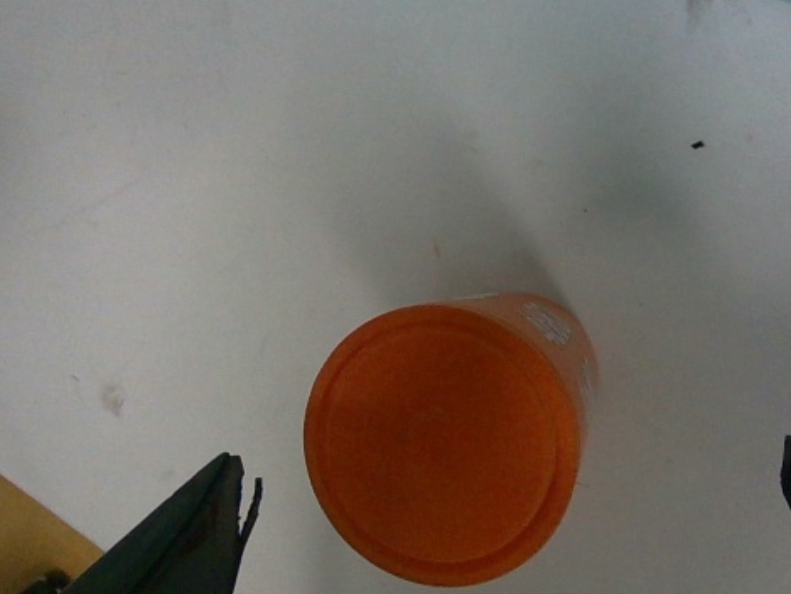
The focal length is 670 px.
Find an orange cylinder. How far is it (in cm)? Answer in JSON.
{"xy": [449, 410], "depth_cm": 10.4}
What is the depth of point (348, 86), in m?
0.191
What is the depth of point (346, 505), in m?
0.110
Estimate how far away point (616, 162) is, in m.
0.172
